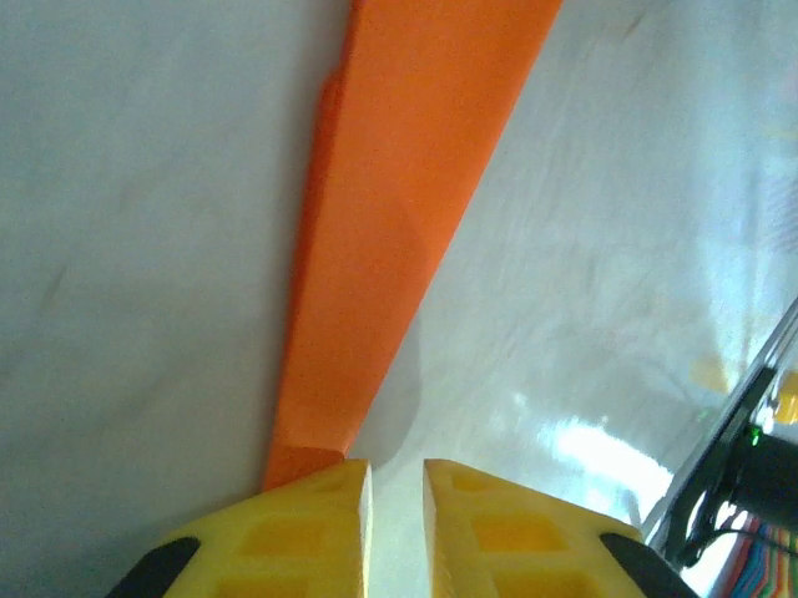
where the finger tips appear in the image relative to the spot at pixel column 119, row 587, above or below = above
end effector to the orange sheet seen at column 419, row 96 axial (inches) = 0.6
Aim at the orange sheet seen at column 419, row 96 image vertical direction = up
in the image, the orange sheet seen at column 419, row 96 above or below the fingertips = above
